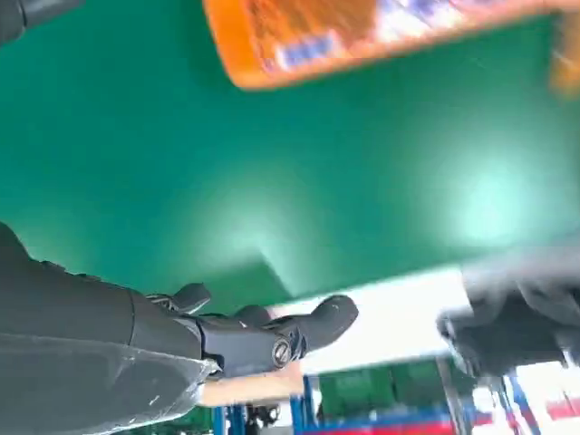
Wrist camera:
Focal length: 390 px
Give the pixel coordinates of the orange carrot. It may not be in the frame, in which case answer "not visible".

not visible

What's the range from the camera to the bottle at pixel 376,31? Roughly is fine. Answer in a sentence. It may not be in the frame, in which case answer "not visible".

Looking through the camera, the bottle at pixel 376,31 is about 21 centimeters away.

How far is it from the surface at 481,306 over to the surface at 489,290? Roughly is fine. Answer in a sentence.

The segment joining the surface at 481,306 and the surface at 489,290 has a length of 3 centimeters.

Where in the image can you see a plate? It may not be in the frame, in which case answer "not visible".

not visible

